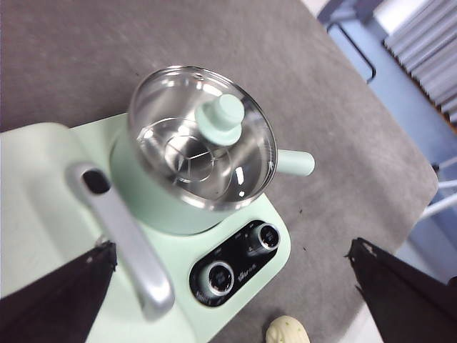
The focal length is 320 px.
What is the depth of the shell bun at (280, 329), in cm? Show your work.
Physical size: about 4.8 cm
Endpoints: (267, 329), (304, 329)
Size in the image = 304 - 267 = 37 px
Depth = focal length * physical size / size in the image = 320 * 4.8 / 37 = 41.5 cm
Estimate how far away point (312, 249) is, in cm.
51.3
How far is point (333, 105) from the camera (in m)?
0.73
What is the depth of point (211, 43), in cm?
61.3
